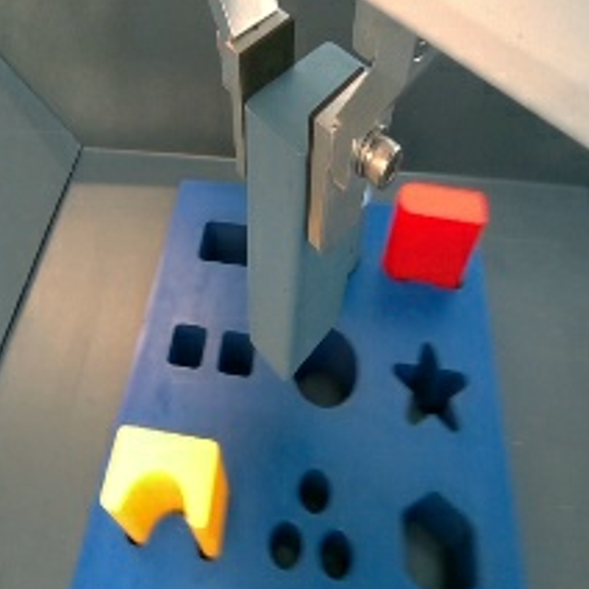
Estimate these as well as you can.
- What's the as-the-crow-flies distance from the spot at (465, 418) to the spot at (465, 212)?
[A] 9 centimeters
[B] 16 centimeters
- [A]
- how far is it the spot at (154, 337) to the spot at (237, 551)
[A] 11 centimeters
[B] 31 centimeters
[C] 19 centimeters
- [A]
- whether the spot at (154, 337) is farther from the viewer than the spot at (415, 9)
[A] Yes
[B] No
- [A]
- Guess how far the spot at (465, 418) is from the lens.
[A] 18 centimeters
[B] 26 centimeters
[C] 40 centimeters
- [B]
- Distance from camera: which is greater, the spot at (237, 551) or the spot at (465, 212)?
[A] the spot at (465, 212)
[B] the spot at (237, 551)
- [A]
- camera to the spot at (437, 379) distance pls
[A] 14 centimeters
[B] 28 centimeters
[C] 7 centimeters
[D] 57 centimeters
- [B]
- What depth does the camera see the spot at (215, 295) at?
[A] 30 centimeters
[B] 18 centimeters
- [A]
